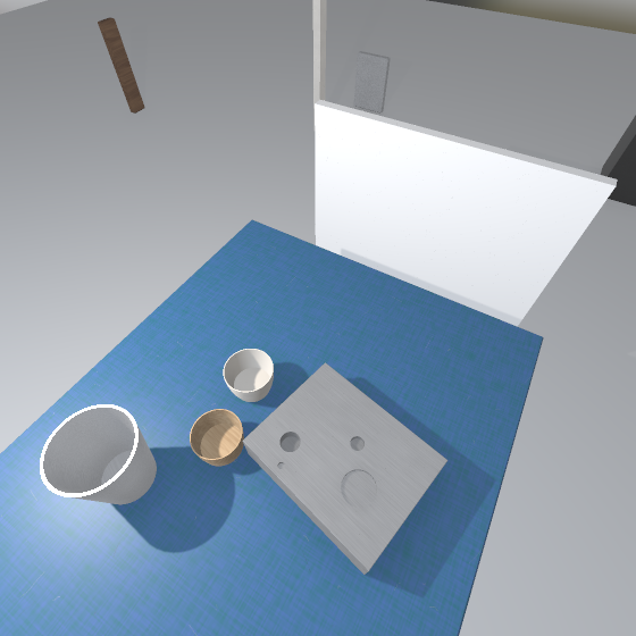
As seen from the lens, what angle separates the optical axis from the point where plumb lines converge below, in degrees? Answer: 37
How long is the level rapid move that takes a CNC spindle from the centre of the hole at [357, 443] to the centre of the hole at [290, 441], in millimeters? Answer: 71
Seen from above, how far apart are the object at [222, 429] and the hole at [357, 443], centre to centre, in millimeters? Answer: 154
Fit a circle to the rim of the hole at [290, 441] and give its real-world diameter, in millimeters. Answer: 22
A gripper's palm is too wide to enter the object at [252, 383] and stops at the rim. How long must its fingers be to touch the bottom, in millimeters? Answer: 36
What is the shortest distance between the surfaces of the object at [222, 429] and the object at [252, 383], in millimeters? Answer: 22
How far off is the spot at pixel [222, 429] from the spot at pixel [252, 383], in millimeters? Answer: 67
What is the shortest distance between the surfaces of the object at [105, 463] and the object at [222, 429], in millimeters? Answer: 41
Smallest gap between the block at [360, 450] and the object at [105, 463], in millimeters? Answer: 95
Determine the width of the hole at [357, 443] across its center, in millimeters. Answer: 15
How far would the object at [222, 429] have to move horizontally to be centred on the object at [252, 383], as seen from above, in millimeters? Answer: 80
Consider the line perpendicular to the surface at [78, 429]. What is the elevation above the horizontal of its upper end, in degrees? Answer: 8
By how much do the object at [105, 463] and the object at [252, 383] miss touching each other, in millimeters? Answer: 101
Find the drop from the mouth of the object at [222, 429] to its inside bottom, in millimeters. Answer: 32
